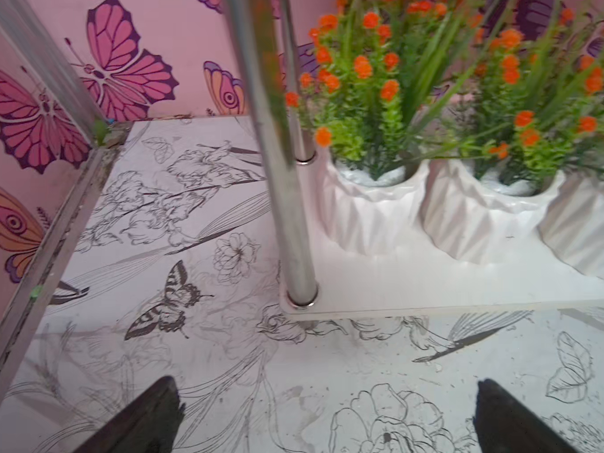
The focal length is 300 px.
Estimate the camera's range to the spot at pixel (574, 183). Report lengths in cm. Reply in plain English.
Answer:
Roughly 22.0 cm.
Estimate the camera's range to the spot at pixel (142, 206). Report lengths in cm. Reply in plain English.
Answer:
Roughly 42.9 cm.
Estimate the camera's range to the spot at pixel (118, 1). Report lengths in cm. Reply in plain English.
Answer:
Roughly 43.0 cm.
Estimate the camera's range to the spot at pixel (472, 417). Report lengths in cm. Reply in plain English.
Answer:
Roughly 25.1 cm.
